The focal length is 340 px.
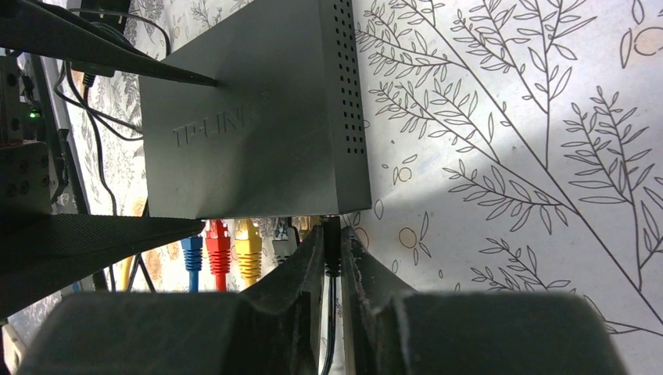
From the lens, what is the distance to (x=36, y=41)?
11.3cm

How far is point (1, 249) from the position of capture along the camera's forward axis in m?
0.137

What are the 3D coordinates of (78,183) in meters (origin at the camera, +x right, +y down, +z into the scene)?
(-0.316, -0.009, 0.412)

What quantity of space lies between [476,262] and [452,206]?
2.2 cm

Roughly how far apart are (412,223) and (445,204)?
0.63 inches

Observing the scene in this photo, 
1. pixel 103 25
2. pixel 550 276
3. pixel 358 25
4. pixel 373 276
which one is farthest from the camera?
pixel 103 25

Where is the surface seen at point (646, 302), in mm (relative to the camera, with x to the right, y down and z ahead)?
(91, 32, 97)

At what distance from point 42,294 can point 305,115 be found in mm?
126

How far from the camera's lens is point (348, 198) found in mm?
136

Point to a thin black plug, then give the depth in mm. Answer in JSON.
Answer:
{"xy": [333, 250], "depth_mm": 117}

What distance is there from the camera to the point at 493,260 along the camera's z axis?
4.79 inches

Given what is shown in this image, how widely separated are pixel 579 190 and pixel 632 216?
15mm

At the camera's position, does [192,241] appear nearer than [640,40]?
No

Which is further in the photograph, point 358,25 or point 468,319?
point 358,25

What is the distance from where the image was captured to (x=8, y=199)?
148 millimetres

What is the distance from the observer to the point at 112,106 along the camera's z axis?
316mm

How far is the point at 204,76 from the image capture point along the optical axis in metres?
0.178

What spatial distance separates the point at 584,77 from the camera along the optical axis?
10.2 centimetres
